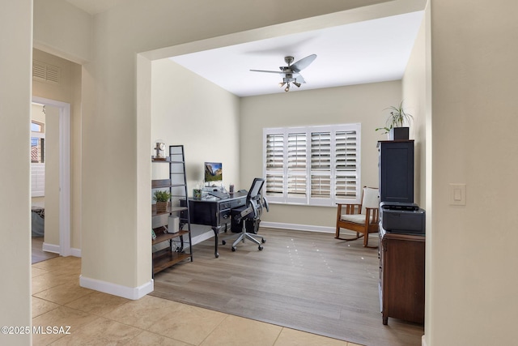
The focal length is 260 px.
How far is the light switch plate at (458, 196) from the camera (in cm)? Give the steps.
Edges: (457, 183), (457, 205)
Physical size ≈ 13.6 cm
Size in pixels = 205 - 183 = 22 px
Distance = focal length · physical size / size in pixels = 260 · 13.6 / 22 = 160.7 cm
